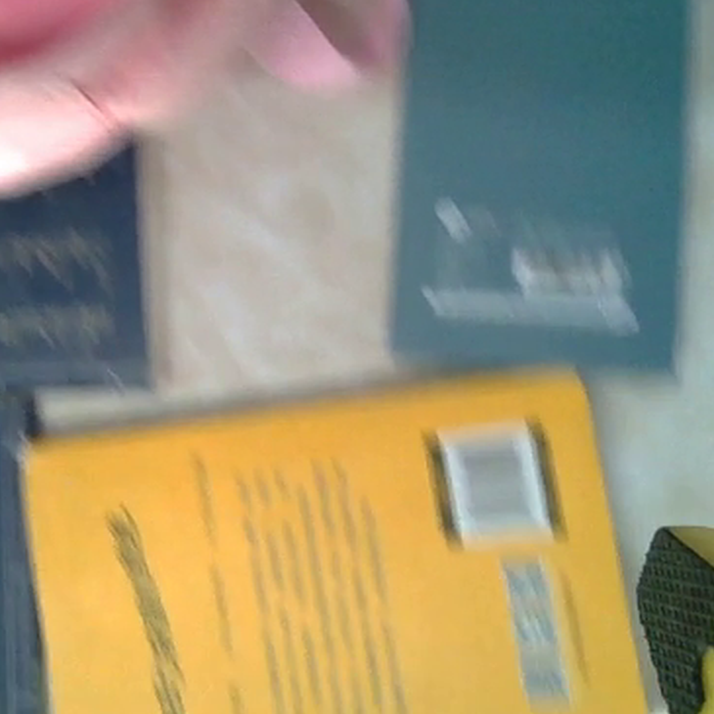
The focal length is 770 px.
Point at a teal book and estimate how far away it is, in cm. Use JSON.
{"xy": [546, 98], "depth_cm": 25.4}
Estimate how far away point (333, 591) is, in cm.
26.4
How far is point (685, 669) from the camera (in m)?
0.084
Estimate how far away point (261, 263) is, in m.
0.288
